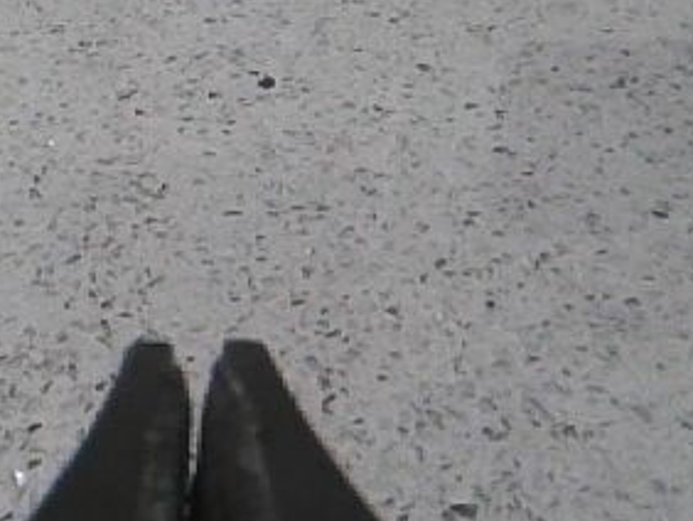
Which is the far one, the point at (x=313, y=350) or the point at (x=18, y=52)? the point at (x=18, y=52)
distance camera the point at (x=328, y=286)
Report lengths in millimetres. 216 mm
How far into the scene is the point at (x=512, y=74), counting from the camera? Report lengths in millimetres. 272 mm
